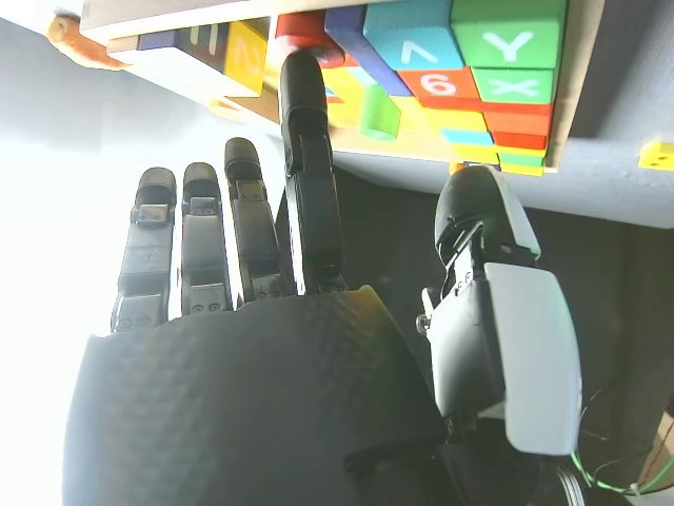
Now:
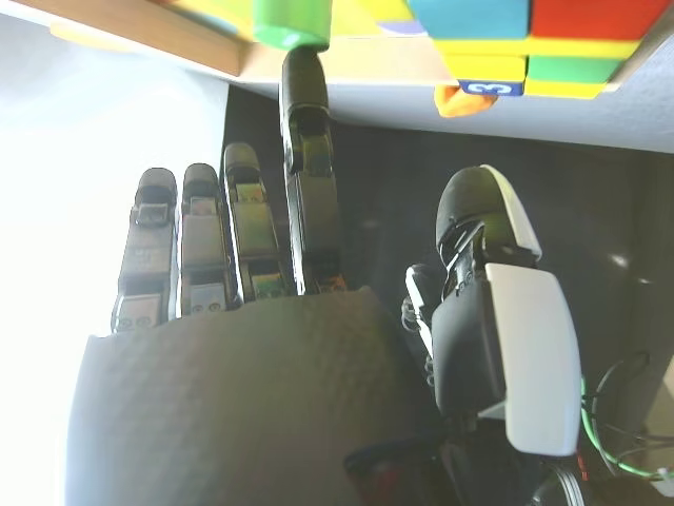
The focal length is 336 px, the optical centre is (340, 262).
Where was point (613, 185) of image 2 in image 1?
[599, 250]
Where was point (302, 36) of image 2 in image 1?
[386, 134]
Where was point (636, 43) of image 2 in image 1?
[542, 150]
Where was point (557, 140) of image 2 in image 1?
[550, 211]
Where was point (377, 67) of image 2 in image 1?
[415, 149]
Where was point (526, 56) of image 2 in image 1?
[495, 152]
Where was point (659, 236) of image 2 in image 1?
[641, 296]
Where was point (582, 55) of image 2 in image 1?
[521, 153]
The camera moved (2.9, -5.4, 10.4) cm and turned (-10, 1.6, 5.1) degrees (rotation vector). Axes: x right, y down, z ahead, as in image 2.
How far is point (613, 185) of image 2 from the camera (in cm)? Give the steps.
In image 1: (599, 250)
Lens distortion: too large to triangulate
Estimated depth ~ 56.5 cm
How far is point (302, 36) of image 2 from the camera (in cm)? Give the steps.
In image 1: (386, 134)
Lens distortion: small
Without the rotation = (386, 134) rotated by (10, -1.6, -5.1) degrees = (365, 58)
Parallax in x = 365 - 302 = 63 px
Pixels from centre = 365 - 340 = 25 px
Depth = (focal length * move right - pixels from centre * move ahead) / parallax = (336 * 2.9 - 25 * 10.4) / 63 = (974.4 - 260) / 63 = 714.4 / 63 = 11.3 cm
